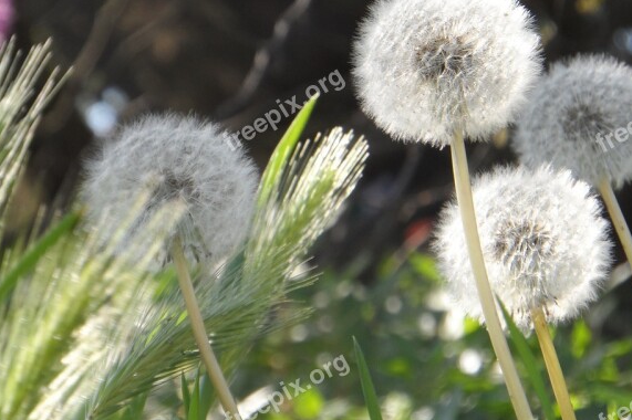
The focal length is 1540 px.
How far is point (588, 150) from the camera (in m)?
0.423
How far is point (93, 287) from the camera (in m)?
0.281
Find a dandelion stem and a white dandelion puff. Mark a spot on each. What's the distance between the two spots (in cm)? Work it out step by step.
Dandelion stem: at (557, 378), depth ≈ 36.4 cm
White dandelion puff: at (446, 58), depth ≈ 37.2 cm
Offset across the image ≈ 8.0 cm
Depth offset = 37.2 − 36.4 = 0.8 cm
Distance = √(offset across the image² + depth offset²) = √(8.0² + 0.8²) = 8.0 cm
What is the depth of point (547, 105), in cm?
43.2
